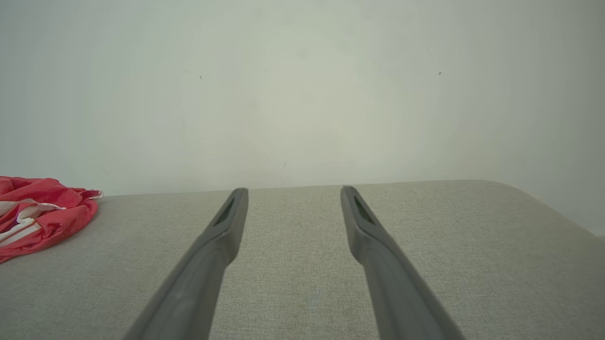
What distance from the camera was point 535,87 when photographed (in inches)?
20.01

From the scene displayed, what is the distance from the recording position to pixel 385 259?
0.07 metres

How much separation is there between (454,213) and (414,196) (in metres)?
0.07

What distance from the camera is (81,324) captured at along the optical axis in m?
0.23

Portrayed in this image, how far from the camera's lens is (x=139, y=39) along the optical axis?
56.0cm

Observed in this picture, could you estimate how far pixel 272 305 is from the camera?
0.23m

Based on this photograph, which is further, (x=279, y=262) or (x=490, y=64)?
(x=490, y=64)

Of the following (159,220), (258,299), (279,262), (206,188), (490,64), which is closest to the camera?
(258,299)

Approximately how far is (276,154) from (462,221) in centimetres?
45.8

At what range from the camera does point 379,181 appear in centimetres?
63.9

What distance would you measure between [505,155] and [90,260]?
2.883 ft

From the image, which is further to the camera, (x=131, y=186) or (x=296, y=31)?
(x=131, y=186)

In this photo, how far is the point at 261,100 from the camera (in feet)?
1.93

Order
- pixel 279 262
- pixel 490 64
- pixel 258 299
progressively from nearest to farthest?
pixel 258 299 < pixel 279 262 < pixel 490 64

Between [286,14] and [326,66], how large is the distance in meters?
0.14

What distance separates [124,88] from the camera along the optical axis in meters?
0.61

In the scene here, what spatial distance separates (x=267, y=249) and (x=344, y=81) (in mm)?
444

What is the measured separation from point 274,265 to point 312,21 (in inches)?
20.72

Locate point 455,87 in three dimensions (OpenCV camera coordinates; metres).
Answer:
(0.357, -0.236, 0.531)

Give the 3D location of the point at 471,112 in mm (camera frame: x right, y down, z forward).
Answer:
(404, -184, 547)

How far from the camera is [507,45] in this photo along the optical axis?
0.48 metres

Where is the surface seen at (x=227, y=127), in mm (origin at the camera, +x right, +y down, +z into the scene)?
(-207, -165, 625)

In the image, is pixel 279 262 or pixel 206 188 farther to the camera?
pixel 206 188
